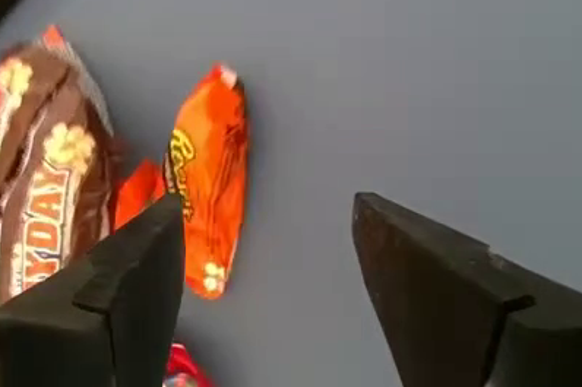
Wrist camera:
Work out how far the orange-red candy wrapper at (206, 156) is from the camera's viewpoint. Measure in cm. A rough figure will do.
Its depth is about 15 cm.

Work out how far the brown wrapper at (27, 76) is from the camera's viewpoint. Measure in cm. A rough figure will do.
Its depth is about 18 cm.

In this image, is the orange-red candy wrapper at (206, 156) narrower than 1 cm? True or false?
False

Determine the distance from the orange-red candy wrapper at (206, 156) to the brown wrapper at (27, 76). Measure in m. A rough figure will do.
The distance is about 0.08 m.

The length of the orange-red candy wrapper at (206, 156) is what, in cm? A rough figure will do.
It measures roughly 8 cm.

